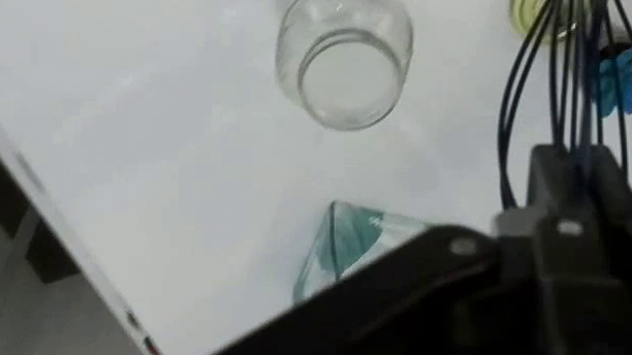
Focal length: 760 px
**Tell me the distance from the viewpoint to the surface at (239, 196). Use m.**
0.680 meters

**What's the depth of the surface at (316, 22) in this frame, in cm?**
44.1 centimeters

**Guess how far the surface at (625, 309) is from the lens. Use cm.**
9.5 centimeters

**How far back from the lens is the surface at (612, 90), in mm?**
546 millimeters

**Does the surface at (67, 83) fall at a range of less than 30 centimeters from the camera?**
nope

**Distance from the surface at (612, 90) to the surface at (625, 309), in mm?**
494 millimeters

